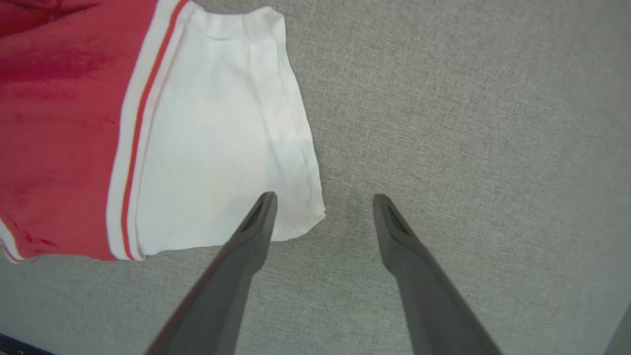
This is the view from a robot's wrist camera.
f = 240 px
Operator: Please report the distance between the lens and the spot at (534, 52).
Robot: approximately 15.1 centimetres
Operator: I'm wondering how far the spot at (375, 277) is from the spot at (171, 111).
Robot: approximately 16.4 centimetres
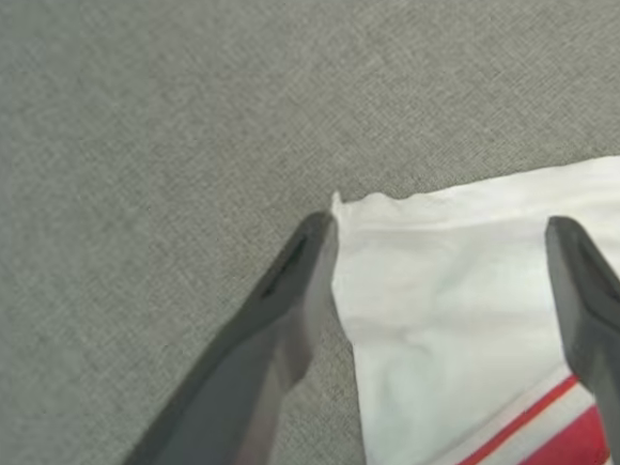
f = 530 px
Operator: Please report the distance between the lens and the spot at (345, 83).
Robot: approximately 21.3 centimetres
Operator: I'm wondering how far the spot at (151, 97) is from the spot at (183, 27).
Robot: approximately 3.2 centimetres
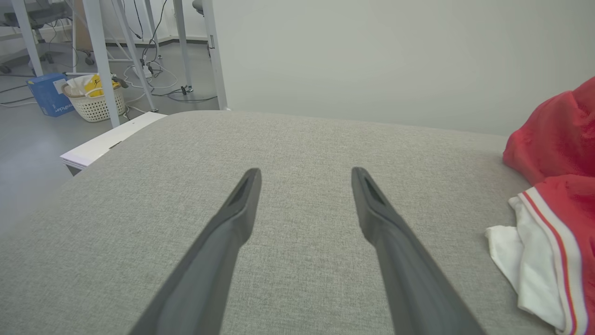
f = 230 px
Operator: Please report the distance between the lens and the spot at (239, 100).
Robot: approximately 71.9 centimetres
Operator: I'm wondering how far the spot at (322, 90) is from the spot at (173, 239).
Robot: approximately 54.7 centimetres
